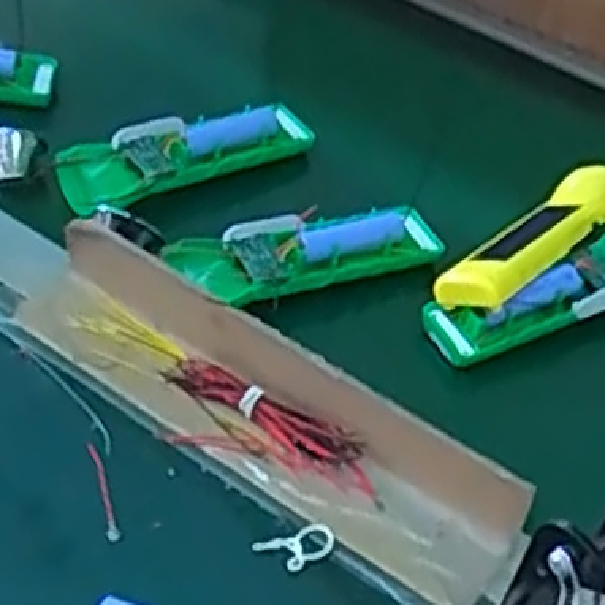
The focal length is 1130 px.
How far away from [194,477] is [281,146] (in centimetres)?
26.0

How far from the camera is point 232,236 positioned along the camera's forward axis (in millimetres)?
643

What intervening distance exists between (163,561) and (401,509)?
0.375 ft

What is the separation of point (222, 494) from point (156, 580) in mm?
55

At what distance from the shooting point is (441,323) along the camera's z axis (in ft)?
2.08

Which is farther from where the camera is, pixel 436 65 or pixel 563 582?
pixel 436 65

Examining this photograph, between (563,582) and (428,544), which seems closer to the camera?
(563,582)

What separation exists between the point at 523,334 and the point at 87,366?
241 millimetres

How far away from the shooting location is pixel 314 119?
1.09 metres

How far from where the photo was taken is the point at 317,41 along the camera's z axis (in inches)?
41.79

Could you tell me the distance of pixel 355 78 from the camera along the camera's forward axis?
106.1 cm

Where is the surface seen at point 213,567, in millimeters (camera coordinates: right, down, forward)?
(-40, 118, 512)

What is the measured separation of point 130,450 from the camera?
1.823 feet

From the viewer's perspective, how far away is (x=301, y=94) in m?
1.09

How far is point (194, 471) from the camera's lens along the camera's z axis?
549mm

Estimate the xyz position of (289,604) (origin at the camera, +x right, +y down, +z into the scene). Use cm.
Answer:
(-0.6, 13.2, 50.3)

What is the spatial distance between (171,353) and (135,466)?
64mm

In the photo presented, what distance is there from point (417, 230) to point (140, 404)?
20.9 cm

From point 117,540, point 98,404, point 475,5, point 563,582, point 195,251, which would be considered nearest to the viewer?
point 563,582

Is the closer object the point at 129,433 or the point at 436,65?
the point at 129,433

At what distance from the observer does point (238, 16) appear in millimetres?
1085

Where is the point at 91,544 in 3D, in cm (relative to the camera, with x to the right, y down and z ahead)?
(-9.5, 10.9, 51.6)

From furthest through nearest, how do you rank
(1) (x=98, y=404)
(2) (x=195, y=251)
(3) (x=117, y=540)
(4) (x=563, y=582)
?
1. (2) (x=195, y=251)
2. (1) (x=98, y=404)
3. (3) (x=117, y=540)
4. (4) (x=563, y=582)
